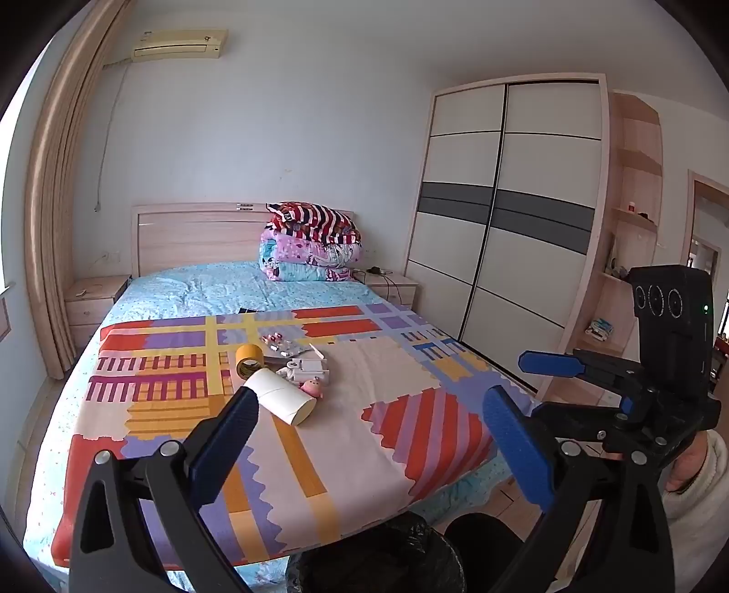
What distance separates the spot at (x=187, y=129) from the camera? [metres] about 1.32 m
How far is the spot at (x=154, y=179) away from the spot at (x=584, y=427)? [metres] about 2.26 m
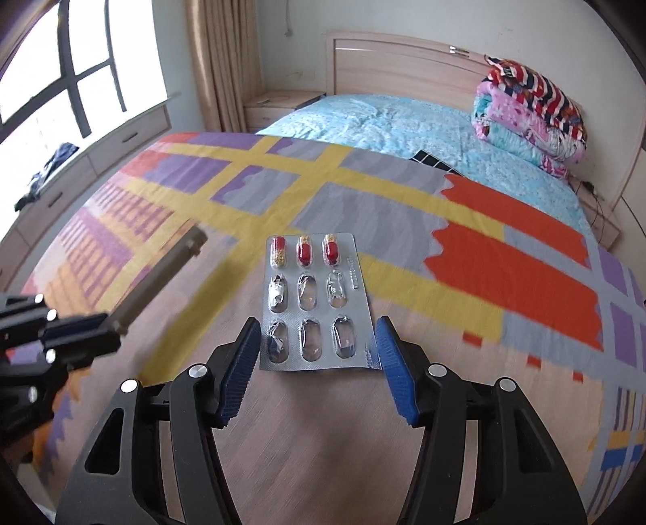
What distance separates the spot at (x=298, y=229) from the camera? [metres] about 0.17 m
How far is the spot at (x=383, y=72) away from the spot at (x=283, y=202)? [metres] about 1.67 m
